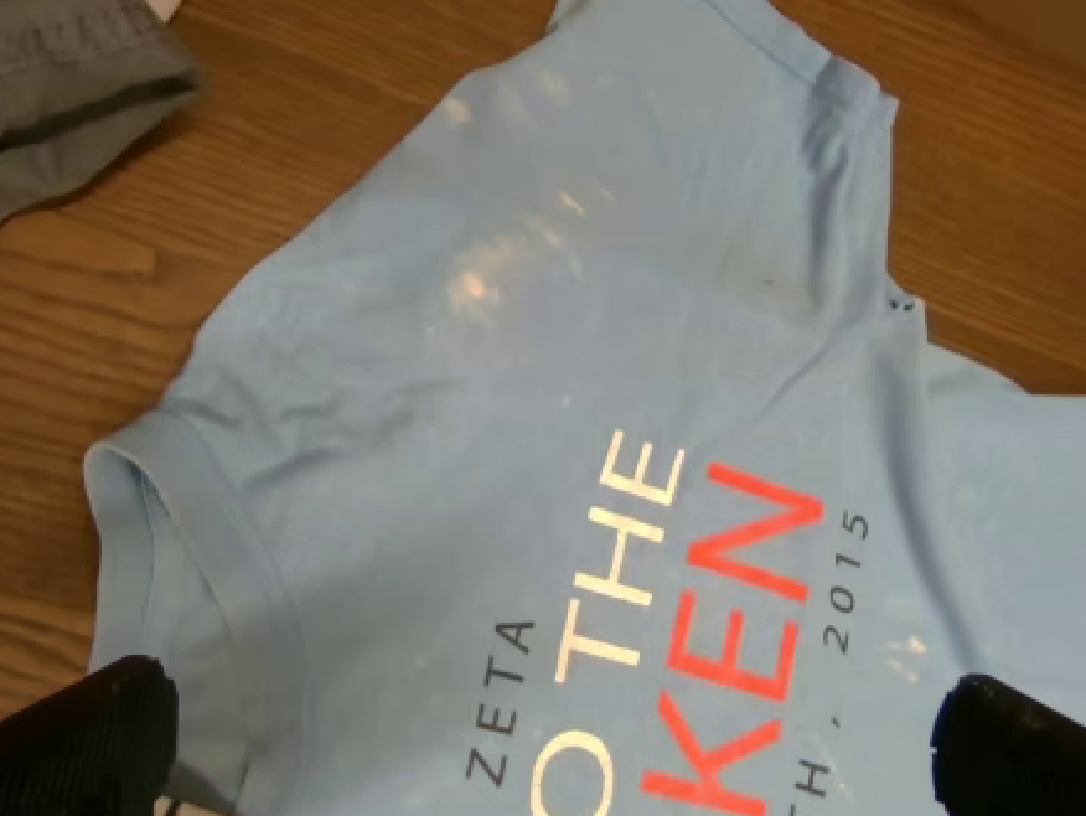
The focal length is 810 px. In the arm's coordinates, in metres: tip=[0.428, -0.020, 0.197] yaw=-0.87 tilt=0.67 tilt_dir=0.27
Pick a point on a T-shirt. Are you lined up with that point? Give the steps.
T-shirt: at (583, 524)
Going straight down, the gripper lands at: (378, 588)
Gap right in the picture ≈ 0.077 m
Gap up in the picture ≈ 0.024 m
Picture right, in the arm's axes = (cos(yaw), sin(yaw)) = (cos(-0.87), sin(-0.87)) = (0.645, -0.764)
Picture up, in the arm's axes = (-sin(yaw), cos(yaw)) = (0.764, 0.645)
Move = gap right × picture right + gap up × picture up = 0.077 × (0.645, -0.764) + 0.024 × (0.764, 0.645) = (0.068, -0.043) m
New position = tip + move = (0.428, -0.020) + (0.068, -0.043) = (0.496, -0.063) m
Length of the move = √(0.068² + (-0.043)²) = 0.080 m
Lined up (within 0.02 m)? 0.080 ≥ 0.02, so no
